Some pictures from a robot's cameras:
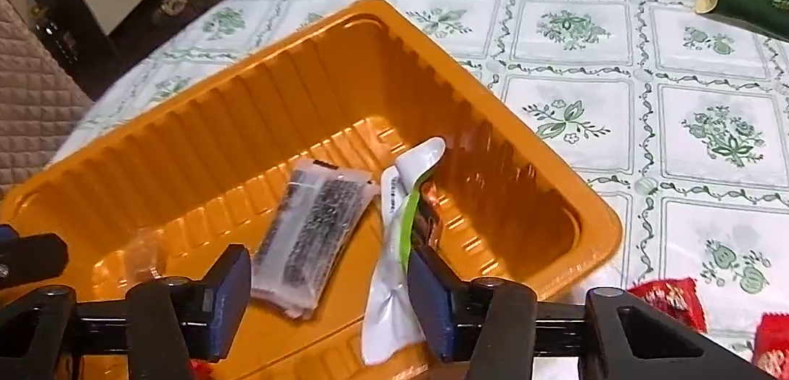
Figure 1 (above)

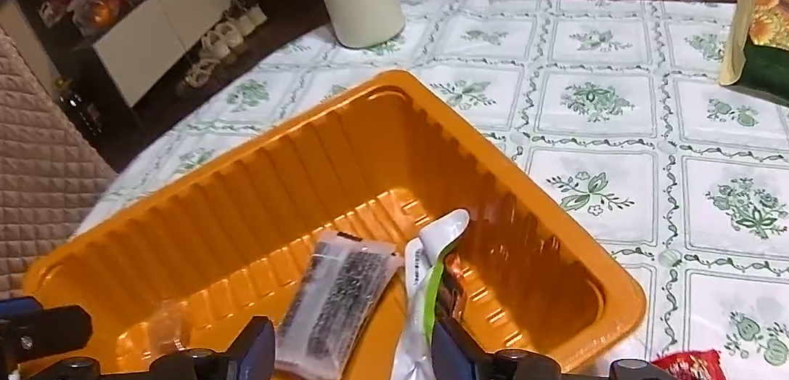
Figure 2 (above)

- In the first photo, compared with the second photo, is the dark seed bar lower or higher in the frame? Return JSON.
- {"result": "higher"}
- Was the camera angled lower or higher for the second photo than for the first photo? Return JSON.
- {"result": "higher"}
